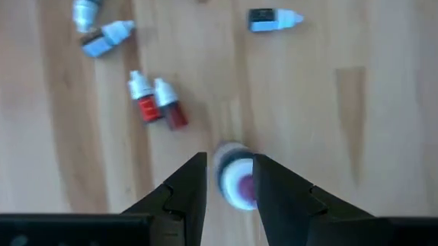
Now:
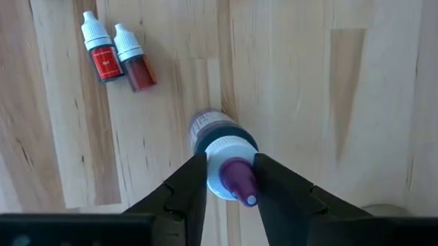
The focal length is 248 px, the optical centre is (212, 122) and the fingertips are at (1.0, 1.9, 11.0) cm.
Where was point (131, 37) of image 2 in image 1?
[168, 87]
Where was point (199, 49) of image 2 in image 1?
[223, 93]
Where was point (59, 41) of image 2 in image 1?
[112, 94]
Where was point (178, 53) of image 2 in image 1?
[206, 97]
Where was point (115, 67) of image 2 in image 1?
[155, 111]
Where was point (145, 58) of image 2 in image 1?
[179, 103]
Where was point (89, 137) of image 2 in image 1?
[133, 170]
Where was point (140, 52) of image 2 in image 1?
[175, 98]
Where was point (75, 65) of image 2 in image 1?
[124, 112]
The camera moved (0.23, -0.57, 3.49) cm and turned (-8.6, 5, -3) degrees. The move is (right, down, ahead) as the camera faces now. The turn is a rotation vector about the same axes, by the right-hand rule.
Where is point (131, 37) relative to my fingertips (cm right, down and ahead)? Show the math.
Same point in image 1: (168, 87)
Lens distortion: small, but the parallax is too slight for a reliable depth
Depth ≈ 17.5 cm
Right of the camera = (x - centre x) × depth / focal length = (131 - 212) × 17.5 / 248 = -5.7 cm
Down from the camera = (y - centre y) × depth / focal length = (37 - 122) × 17.5 / 248 = -6.0 cm
From the fingertips = (right, down, depth) - fingertips = (-5.7, -6.0, 17.5) - (1.0, 1.9, 11.0) = (-6.7, -7.9, 6.5) cm
If I closed now, would that point be between the fingertips? no
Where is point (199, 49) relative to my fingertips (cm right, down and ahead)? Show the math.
Same point in image 1: (223, 93)
Lens distortion: small
Without the rotation = (223, 93) rotated by (8.6, -5, 3) degrees = (204, 54)
Parallax in x = 204 - 199 = 5 px, too small to triangulate
Depth ≈ 19.3 cm
Right of the camera ≈ -0.9 cm
Down from the camera ≈ -5.8 cm
From the fingertips = (right, down, depth) - fingertips = (-0.9, -5.8, 19.3) - (1.0, 1.9, 11.0) = (-1.9, -7.7, 8.3) cm
If I closed now, would that point be between the fingertips? no
